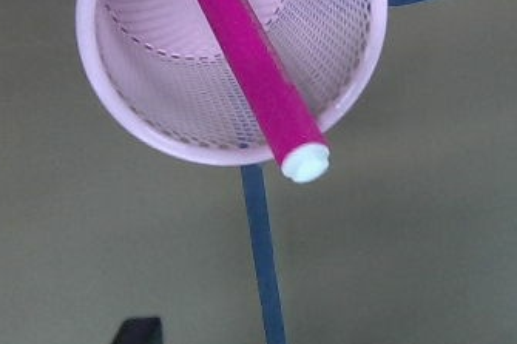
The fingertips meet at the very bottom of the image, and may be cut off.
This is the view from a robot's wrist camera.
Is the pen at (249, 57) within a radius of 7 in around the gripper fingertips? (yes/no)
Yes.
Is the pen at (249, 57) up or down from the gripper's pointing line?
Up.
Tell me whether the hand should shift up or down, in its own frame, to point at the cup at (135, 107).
Up.
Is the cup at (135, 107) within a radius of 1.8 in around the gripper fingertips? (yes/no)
No.
